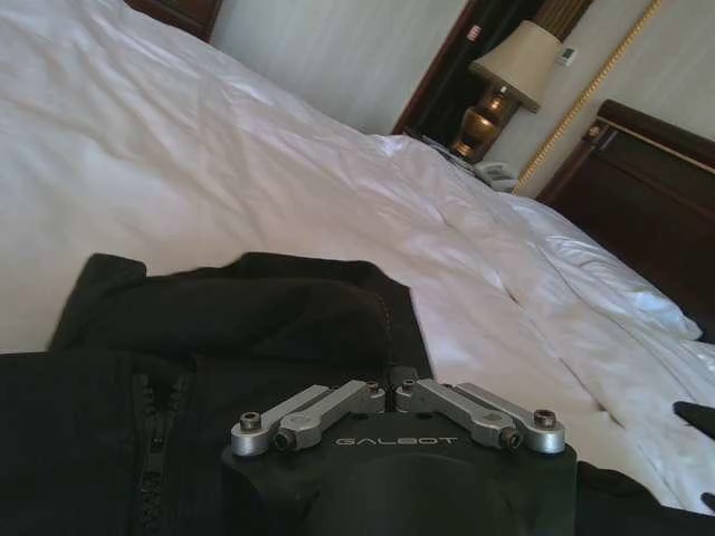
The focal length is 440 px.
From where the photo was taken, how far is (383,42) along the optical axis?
3249 mm

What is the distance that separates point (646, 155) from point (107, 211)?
6.600 ft

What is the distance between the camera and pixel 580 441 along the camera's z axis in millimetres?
537

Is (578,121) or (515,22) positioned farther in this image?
(515,22)

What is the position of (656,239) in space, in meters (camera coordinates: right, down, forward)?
(1.139, -0.130, 1.679)

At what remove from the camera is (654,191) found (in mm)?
1728

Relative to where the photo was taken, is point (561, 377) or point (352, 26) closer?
point (561, 377)

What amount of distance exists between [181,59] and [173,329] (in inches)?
37.50

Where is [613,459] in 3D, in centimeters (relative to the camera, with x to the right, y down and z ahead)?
(31.5, 23.1, 54.1)

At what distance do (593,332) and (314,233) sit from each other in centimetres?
53.3

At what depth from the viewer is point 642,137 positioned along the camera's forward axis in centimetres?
180.9

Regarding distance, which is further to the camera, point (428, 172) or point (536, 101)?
point (536, 101)

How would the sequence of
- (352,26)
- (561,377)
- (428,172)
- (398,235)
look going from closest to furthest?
(561,377) < (398,235) < (428,172) < (352,26)

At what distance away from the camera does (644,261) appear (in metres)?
1.694

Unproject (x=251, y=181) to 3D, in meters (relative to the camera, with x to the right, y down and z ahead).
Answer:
(-0.160, -0.137, 0.656)

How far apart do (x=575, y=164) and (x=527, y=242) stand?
1.238 m

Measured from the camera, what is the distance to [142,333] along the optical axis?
0.874ft

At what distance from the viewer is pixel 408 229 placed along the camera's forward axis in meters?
0.856

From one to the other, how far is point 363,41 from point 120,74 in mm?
2847

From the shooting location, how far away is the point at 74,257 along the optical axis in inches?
14.11

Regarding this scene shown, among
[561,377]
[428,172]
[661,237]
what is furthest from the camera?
[661,237]

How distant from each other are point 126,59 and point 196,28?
6.381 ft

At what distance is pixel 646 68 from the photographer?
1.937 metres
